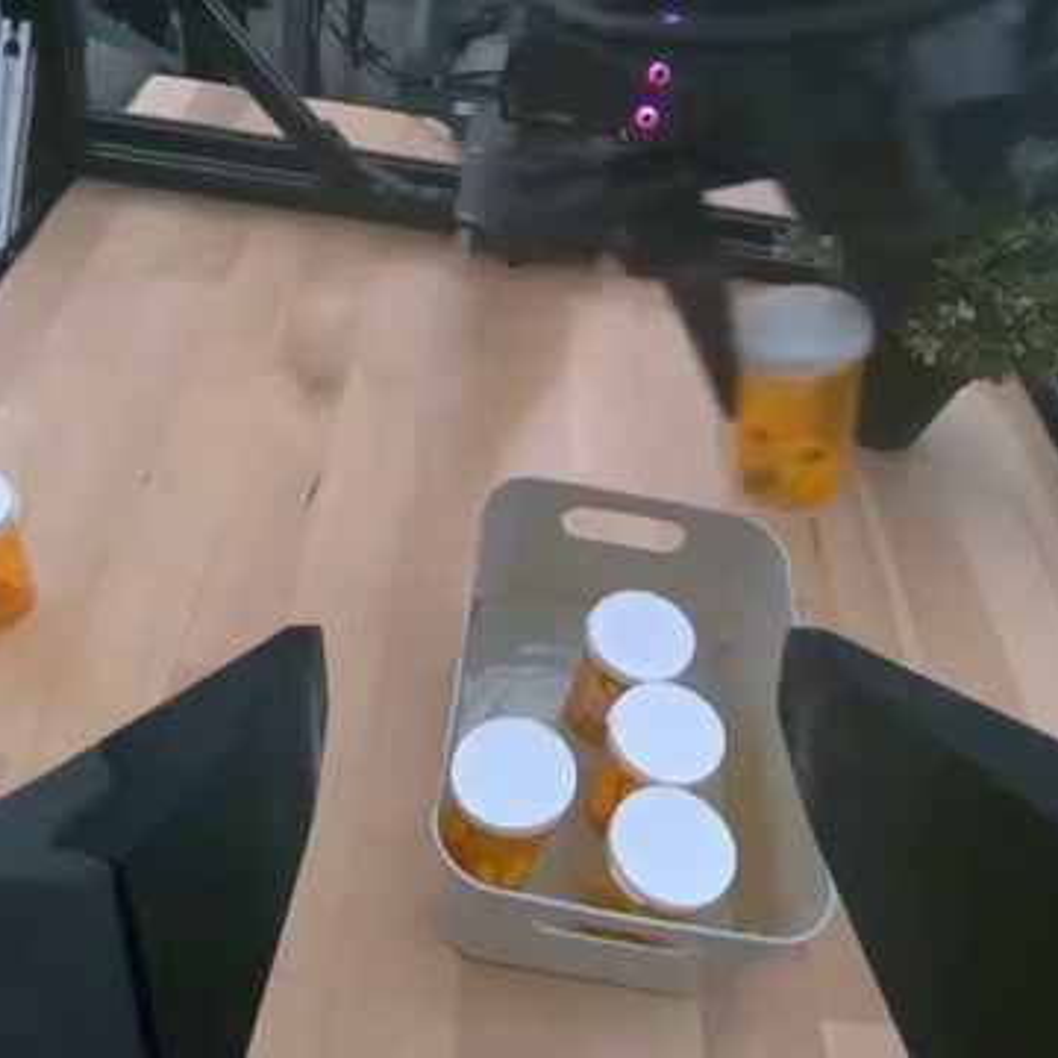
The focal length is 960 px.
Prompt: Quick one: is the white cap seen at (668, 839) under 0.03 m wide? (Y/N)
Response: N

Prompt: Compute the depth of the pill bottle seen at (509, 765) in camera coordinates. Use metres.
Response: 0.341

